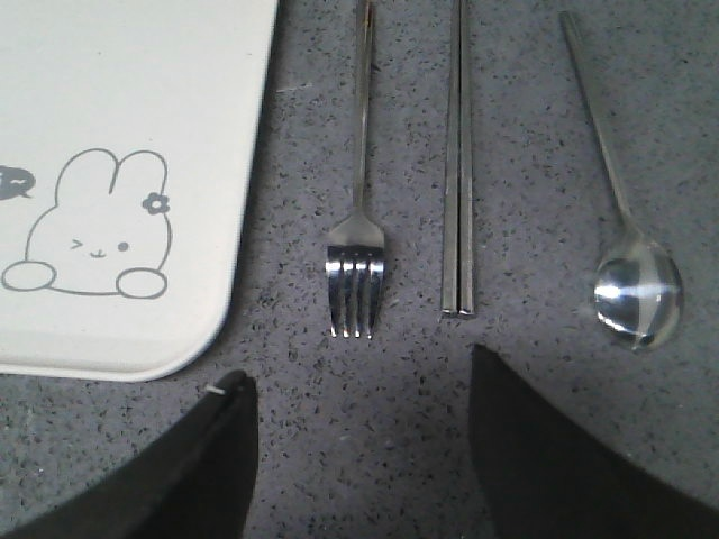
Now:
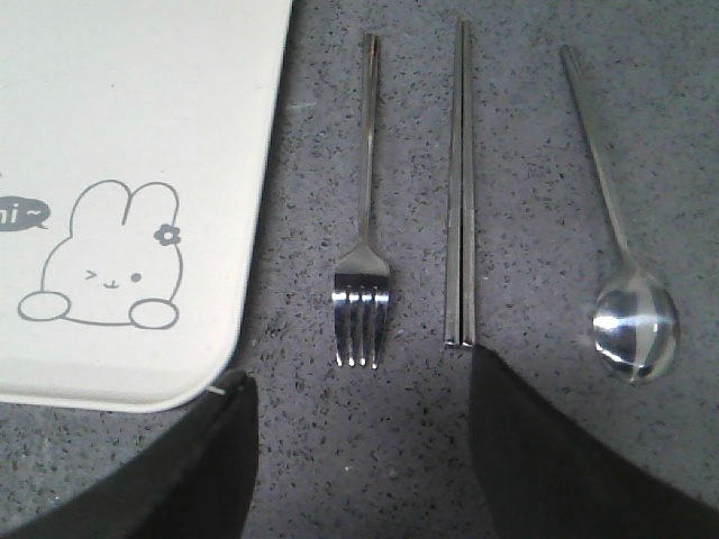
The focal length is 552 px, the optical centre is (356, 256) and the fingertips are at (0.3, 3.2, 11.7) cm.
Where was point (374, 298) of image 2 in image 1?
[369, 267]
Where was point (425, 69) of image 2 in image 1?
[421, 35]
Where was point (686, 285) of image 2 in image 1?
[690, 252]
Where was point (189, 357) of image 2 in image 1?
[178, 326]
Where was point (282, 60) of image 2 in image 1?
[274, 25]
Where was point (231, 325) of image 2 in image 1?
[222, 294]
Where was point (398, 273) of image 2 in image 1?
[393, 242]
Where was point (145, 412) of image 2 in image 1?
[132, 382]
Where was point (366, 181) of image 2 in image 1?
[361, 148]
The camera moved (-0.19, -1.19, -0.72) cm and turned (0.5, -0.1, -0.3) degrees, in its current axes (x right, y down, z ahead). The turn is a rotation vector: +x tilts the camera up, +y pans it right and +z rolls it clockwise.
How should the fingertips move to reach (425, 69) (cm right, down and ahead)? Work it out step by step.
Same point in image 1: (421, 35)
Lens distortion: small
Corrected for the turn = (421, 35) rotated by (-0.5, 0.1, 0.3) degrees = (423, 41)
Disparity in y = 41 − 69 = -28 px
Pixels from centre = 41 − 256 = -215 px
Depth = (focal length × move down − pixels from centre × move ahead) ÷ disparity = (552 × (-1.19) − (-215) × (-0.72)) ÷ (-28) = (-656.88 − 154.8) ÷ (-28) = -811.68 ÷ (-28) = 29.0 cm
Right of the camera = (x − centre x) × depth ÷ focal length = (425 − 356) × 29.0 ÷ 552 = 3.6 cm
Down from the camera = (y − centre y) × depth ÷ focal length = (69 − 256) × 29.0 ÷ 552 = -9.8 cm
Offset = (right, down, depth) − fingertips = (3.6, -9.8, 29.0) − (0.3, 3.2, 11.7) = (3.3, -13.0, 17.3) cm
Between the fingers? no
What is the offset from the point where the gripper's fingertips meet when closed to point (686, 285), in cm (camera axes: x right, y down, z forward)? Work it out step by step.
Same point in image 1: (690, 252)
Lens distortion: small
Corrected for the turn = (690, 252) rotated by (-0.5, 0.1, 0.3) degrees = (691, 259)
Disparity in y = 259 − 285 = -26 px
Pixels from centre = 259 − 256 = 3 px
Depth = (focal length × move down − pixels from centre × move ahead) ÷ disparity = (552 × (-1.19) − 3 × (-0.72)) ÷ (-26) = (-656.88 − (-2.16)) ÷ (-26) = -654.72 ÷ (-26) = 25.2 cm
Right of the camera ≈ 14.9 cm
Down from the camera ≈ 1.3 cm
Offset = (right, down, depth) − fingertips = (14.9, 1.3, 25.2) − (0.3, 3.2, 11.7) = (14.6, -1.9, 13.5) cm
Between the fingers? no
